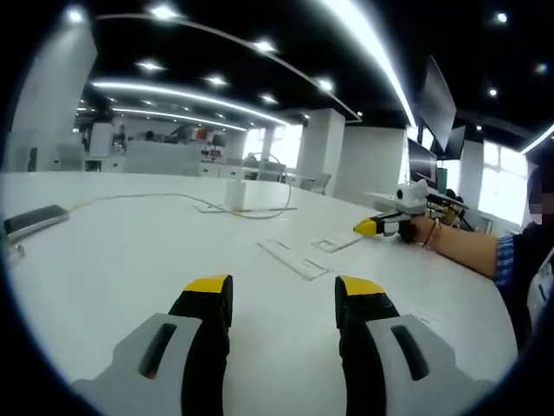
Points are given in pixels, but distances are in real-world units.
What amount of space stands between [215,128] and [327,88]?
11.928 feet

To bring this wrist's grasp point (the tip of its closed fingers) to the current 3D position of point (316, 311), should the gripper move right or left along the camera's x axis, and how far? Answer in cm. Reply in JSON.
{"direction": "right", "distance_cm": 3.3}

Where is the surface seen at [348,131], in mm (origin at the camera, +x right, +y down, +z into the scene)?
(1733, -1920, 4412)

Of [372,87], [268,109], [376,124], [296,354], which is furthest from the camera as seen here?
[268,109]

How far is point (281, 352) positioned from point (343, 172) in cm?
478.4

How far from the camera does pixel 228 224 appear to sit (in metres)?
0.341

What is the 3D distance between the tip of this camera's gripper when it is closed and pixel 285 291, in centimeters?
5.9

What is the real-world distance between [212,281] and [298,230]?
0.282 m

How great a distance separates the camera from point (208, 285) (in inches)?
3.60

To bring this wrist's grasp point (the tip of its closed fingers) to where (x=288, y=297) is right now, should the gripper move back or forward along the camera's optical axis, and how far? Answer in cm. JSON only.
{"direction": "forward", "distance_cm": 3.7}

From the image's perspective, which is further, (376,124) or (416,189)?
(376,124)

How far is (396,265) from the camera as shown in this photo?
249 mm

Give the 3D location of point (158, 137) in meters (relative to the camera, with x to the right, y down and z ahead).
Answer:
(-3.521, -1.870, 4.083)

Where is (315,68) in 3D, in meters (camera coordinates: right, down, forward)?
(0.555, -2.314, 2.511)

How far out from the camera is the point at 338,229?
0.420m

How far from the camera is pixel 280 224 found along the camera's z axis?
38.6 cm

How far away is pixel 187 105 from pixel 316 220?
5.514 m

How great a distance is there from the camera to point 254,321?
0.406 ft

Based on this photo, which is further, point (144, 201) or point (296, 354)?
point (144, 201)

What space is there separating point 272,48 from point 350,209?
9.373ft

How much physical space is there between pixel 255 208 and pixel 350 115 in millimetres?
4428

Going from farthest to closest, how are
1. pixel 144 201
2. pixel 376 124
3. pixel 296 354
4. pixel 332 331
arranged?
1. pixel 376 124
2. pixel 144 201
3. pixel 332 331
4. pixel 296 354

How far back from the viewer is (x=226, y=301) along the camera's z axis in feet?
0.288

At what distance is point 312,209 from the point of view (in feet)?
1.988

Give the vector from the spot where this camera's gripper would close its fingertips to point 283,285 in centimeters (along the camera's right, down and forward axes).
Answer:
(0.3, 3.6, 5.6)

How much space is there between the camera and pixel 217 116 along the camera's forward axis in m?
5.011

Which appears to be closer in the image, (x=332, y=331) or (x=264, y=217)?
(x=332, y=331)
